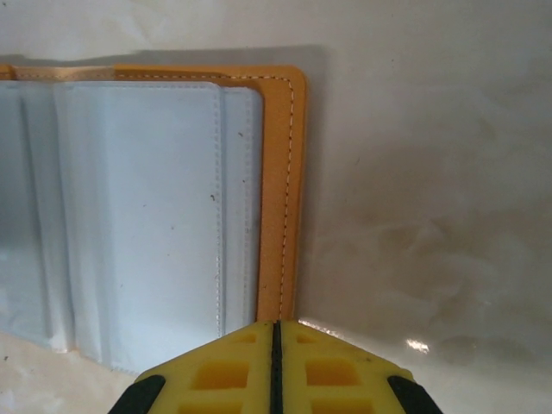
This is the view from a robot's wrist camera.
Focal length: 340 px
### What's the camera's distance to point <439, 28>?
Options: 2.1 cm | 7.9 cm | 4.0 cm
7.9 cm

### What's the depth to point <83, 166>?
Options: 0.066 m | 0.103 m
0.103 m

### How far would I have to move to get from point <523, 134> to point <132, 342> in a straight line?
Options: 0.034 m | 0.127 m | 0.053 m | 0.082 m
0.127 m

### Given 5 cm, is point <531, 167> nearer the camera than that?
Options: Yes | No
No

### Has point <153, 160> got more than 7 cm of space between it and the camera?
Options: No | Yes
Yes

